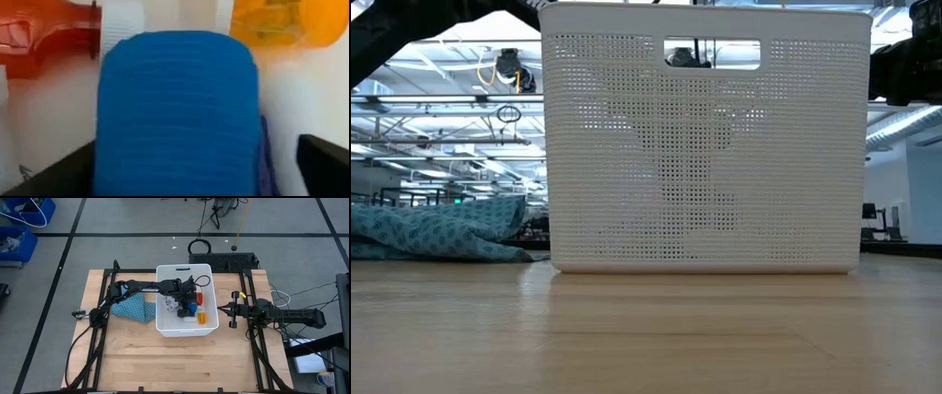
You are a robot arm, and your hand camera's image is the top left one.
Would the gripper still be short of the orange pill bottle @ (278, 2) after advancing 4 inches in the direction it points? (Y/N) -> N.
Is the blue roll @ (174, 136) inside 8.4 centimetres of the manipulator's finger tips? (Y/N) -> Y.
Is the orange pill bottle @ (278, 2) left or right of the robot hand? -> Right.
